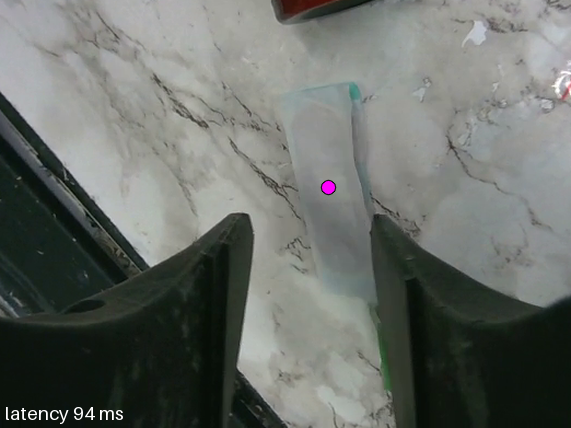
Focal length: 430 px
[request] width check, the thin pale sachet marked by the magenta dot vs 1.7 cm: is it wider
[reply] Yes.
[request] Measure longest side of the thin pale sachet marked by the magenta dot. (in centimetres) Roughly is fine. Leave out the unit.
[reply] 9
